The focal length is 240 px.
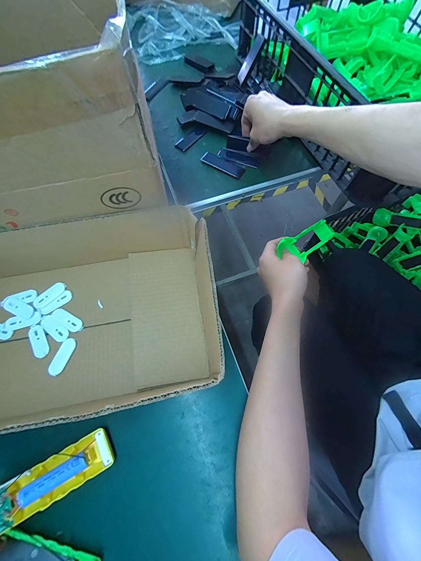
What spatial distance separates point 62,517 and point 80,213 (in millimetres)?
345

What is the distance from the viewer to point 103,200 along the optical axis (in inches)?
11.34

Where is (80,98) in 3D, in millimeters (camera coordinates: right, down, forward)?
(-101, -141, 183)

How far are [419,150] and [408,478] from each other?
0.380 meters

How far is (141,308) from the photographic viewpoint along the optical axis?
0.340 meters

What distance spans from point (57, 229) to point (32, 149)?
0.387 feet

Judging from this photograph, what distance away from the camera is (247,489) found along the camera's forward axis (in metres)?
0.230

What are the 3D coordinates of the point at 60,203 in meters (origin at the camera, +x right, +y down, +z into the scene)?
(-0.174, -0.090, 0.275)

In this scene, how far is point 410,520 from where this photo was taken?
225mm

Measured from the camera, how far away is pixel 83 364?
32.2 centimetres

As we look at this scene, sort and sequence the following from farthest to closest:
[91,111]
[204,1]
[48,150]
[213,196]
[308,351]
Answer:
[204,1]
[308,351]
[213,196]
[48,150]
[91,111]

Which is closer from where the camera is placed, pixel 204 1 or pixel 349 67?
pixel 349 67

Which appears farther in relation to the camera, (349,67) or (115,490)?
(349,67)

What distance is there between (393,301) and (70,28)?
68.0cm

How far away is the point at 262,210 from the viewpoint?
53.08 inches

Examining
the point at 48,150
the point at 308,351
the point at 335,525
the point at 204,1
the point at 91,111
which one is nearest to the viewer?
the point at 91,111

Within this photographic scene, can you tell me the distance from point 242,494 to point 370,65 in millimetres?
842

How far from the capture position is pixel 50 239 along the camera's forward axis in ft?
1.047

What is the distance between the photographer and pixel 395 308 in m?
0.474

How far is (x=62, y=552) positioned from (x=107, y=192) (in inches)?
15.43

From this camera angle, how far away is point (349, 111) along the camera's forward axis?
0.312 m

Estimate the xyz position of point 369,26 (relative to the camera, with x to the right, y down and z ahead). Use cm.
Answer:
(35.2, -56.2, 52.2)
